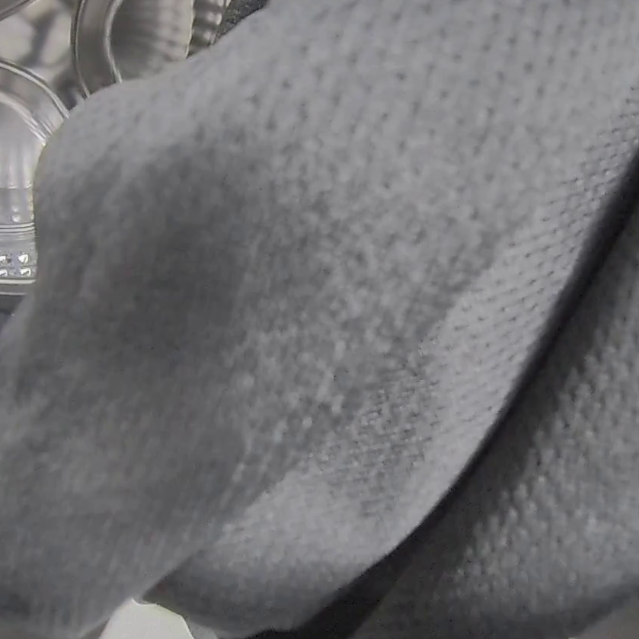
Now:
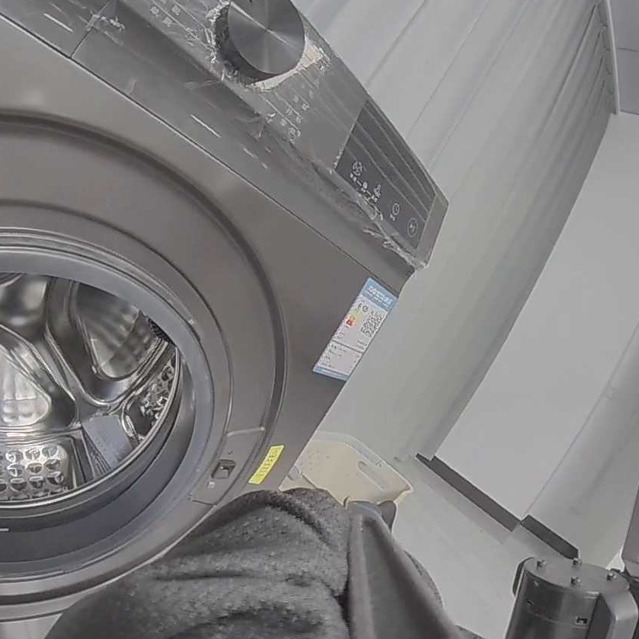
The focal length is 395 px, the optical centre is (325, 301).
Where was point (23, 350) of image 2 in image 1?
[49, 109]
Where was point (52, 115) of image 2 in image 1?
out of view
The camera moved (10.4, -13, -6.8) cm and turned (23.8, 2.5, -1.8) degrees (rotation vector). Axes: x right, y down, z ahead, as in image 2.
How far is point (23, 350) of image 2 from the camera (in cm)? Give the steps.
Same point in image 1: (49, 109)
Lens distortion: too large to triangulate
Depth by eye ≈ 47.5 cm
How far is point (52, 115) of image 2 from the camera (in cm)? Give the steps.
Same point in image 1: out of view, so can't triangulate
Depth by eye ≈ 17.9 cm
